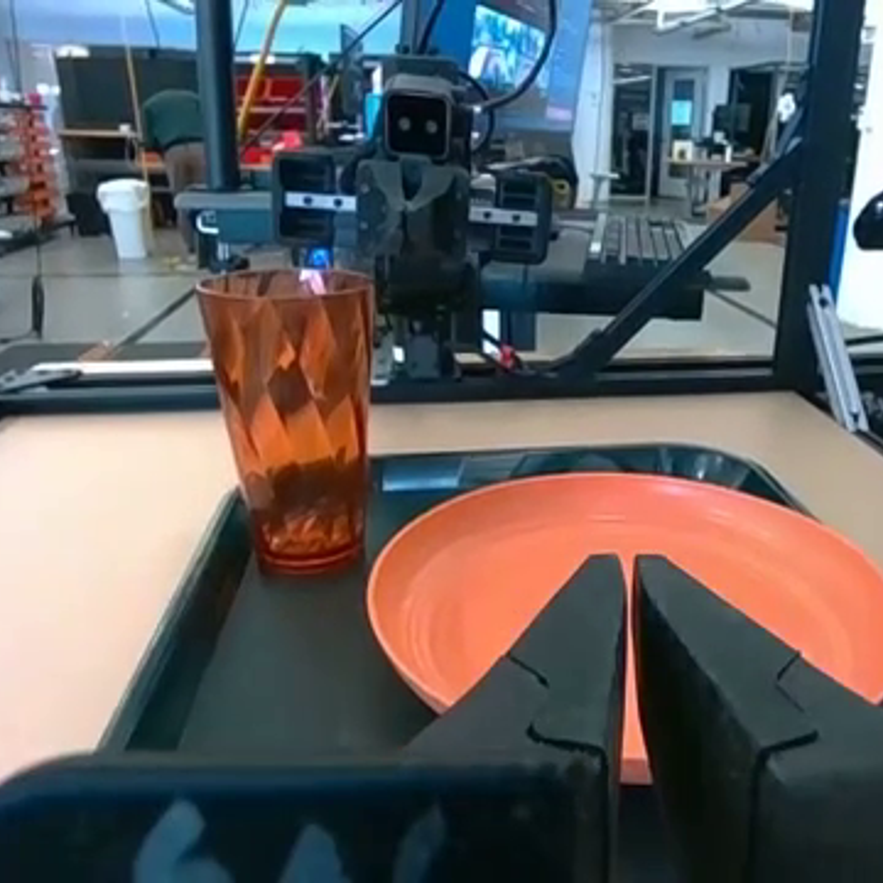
(1) The gripper must shift which way to line up with the cup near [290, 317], left or right?
Solution: left
(2) How far forward must the end effector still travel before its fingertips come level with the plate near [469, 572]? In cm, please. Leave out the unit.
Solution: 27.0
(3) how do i move the hand so it points straight at the tray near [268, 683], left/right and up/down
In cm, please. Leave out the unit. Count left and up as positive.
Solution: [+13.9, -16.5]
(4) The plate on the left side of the tool?
Solution: yes
(5) Determine if the end effector, advanced 40cm along its pointing direction, would still be short of the cup.
Solution: no
(6) how far ahead of the gripper tips is the tray along its axis
In cm, please. Leave out the unit.
Solution: 19.9
